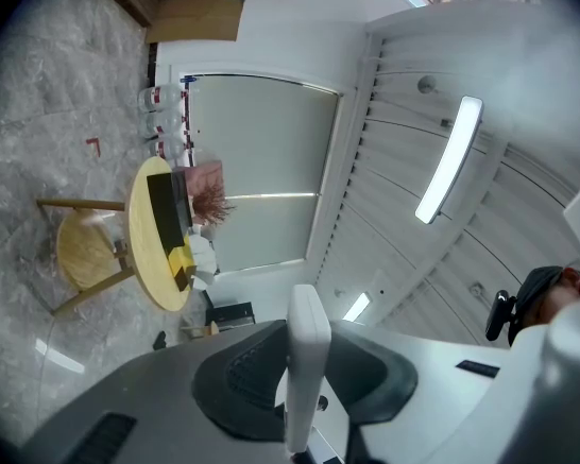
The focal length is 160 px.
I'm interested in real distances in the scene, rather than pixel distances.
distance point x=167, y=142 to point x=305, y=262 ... 3.56 metres
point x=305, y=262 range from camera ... 3.97 metres
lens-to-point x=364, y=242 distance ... 2.49 metres
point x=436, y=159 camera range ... 1.25 metres
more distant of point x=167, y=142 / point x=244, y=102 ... point x=244, y=102
